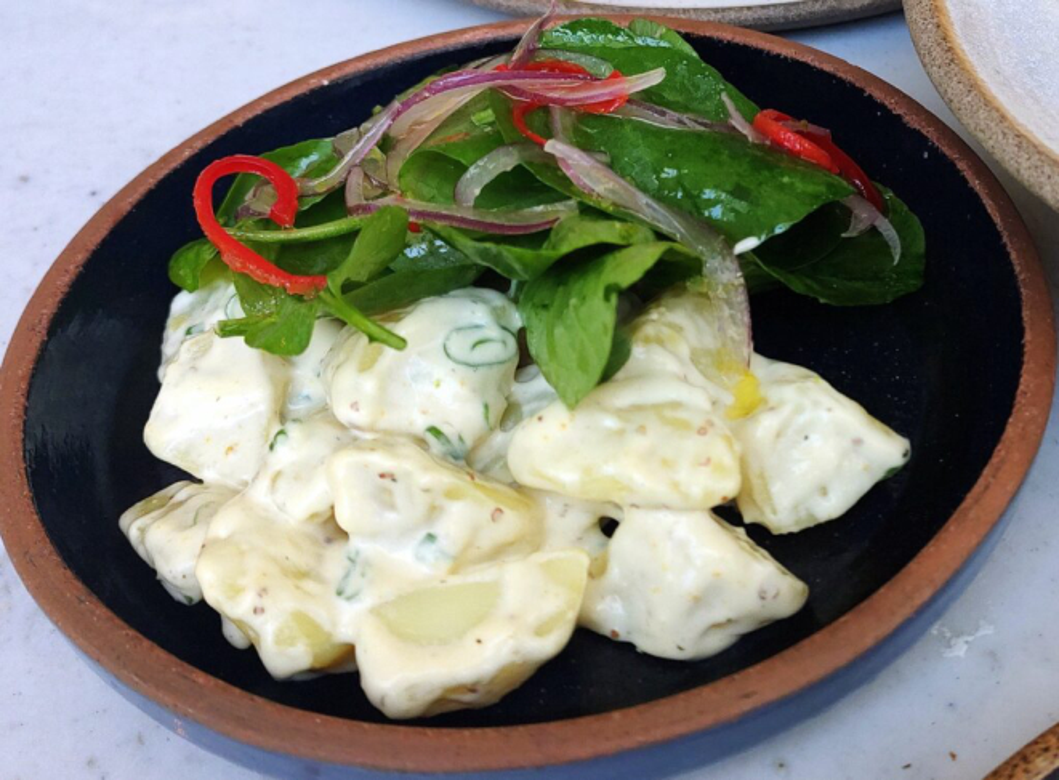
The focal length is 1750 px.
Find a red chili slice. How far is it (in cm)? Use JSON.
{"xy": [276, 213], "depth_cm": 30.8}
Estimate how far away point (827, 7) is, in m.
0.390
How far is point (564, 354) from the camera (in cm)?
27.8
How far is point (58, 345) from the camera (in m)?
0.318
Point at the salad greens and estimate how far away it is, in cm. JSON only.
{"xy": [572, 250], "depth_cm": 28.4}
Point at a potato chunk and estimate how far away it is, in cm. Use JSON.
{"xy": [470, 635], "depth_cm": 26.7}
